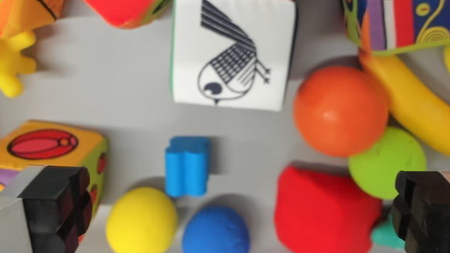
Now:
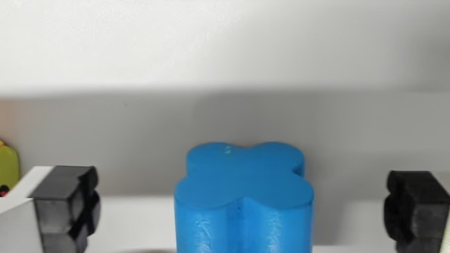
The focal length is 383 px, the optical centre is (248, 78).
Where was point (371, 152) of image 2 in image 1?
[235, 141]
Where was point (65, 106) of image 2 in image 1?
[127, 123]
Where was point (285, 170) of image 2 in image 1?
[200, 145]
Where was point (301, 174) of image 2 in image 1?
[207, 146]
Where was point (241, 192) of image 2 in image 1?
[184, 151]
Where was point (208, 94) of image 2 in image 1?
[177, 120]
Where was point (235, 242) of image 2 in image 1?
[181, 165]
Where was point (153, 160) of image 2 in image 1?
[157, 143]
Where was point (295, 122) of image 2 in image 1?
[207, 130]
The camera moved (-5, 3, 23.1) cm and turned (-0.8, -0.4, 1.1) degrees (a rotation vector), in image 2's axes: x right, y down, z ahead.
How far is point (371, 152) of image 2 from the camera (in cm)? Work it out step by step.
Match in image 1: (235, 141)
Lens distortion: small
Without the rotation = (235, 141) rotated by (0.8, 0.4, -1.1) degrees = (239, 136)
Parallax in x = 239 - 371 = -132 px
Pixels from centre = 239 - 248 = -9 px
Depth = (focal length · move right - pixels from centre · move ahead) / parallax = (383 · (-5) - (-9) · 23.1) / (-132) = (-1915 - (-207.9)) / (-132) = -1707.1 / (-132) = 12.9 cm
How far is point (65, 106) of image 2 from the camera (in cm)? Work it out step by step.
Match in image 1: (127, 123)
Lens distortion: small
Without the rotation = (127, 123) rotated by (0.8, 0.4, -1.1) degrees = (131, 120)
Parallax in x = 131 - 65 = 66 px
Pixels from centre = 131 - 248 = -117 px
Depth = (focal length · move right - pixels from centre · move ahead) / parallax = (383 · (-5) - (-117) · 23.1) / 66 = (-1915 - (-2702.7)) / 66 = 787.7 / 66 = 11.9 cm
